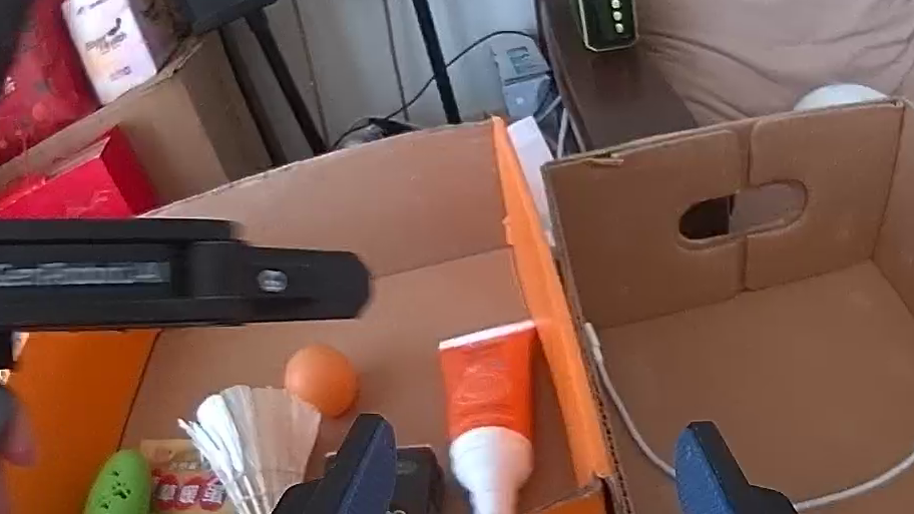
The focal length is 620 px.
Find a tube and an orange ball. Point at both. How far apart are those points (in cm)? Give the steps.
Tube: at (486, 369), depth ≈ 29.4 cm
Orange ball: at (319, 373), depth ≈ 29.9 cm
Offset in the image plane ≈ 8.7 cm
Depth offset = 29.9 − 29.4 = 0.5 cm
Straight-line distance = √(offset in the image plane² + depth offset²) = √(8.7² + 0.5²) = 8.7 cm
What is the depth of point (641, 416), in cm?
37.6
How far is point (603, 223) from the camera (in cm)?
37.9
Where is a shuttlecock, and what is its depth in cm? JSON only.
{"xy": [252, 436], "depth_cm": 25.2}
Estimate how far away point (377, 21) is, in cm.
99.1
